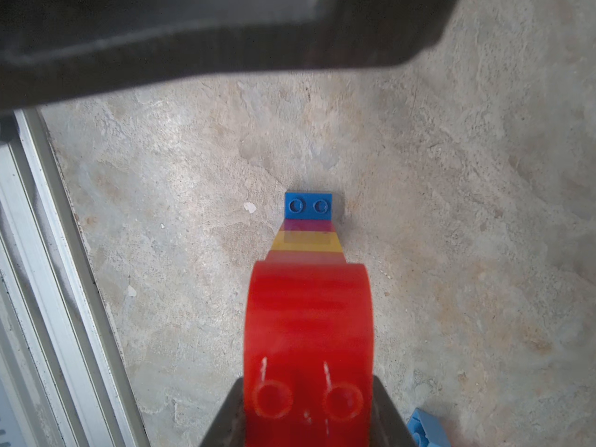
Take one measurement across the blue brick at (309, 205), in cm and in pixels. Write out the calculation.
Actual size ~ 3.2 cm
Endpoints: (284, 205), (331, 206)
Apparent size = sqrt((331 - 284)**2 + (206 - 205)**2) = 47 px
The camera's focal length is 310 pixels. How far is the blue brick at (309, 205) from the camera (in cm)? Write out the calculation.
Depth = focal length * actual size / apparent size = 310 * 3.2 / 47 = 21.1 cm
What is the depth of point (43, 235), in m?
0.239
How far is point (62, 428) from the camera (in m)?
0.260
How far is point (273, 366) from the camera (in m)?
0.074
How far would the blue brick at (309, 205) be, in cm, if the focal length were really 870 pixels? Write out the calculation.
Depth = focal length * actual size / apparent size = 870 * 3.2 / 47 = 59.2 cm
